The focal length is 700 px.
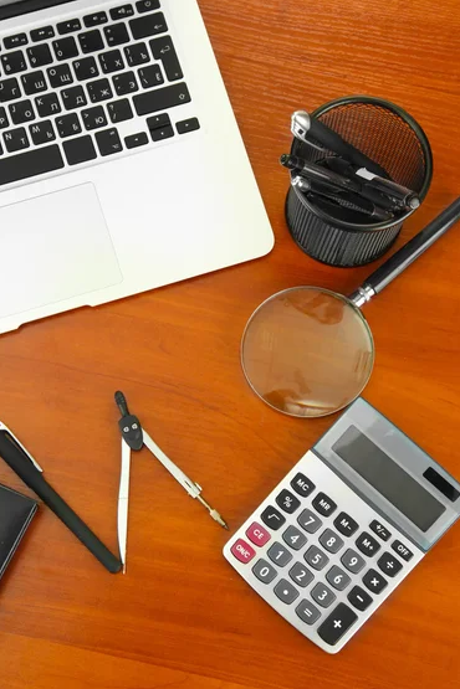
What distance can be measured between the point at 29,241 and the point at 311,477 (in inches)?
11.9

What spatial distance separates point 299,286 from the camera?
603 millimetres

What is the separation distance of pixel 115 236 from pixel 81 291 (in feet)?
0.18

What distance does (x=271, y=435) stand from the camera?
1.92ft

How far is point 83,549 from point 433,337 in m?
0.34

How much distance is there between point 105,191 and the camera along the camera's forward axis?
59 cm

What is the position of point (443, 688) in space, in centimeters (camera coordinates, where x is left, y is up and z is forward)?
(-17, -27, 56)

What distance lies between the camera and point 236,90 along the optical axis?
620 millimetres

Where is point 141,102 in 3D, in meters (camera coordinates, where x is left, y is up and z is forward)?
(0.07, 0.20, 0.58)

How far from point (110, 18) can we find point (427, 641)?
574 millimetres

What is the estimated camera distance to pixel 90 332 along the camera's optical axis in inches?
23.5

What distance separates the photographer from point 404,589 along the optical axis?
1.85 feet

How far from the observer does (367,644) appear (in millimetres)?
557

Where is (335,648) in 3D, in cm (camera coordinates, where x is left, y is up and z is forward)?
(-8, -23, 54)

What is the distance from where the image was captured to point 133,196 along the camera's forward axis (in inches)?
23.2

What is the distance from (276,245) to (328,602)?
0.96 ft

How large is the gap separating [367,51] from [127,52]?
0.21 m

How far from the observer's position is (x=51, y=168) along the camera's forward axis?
0.58 meters
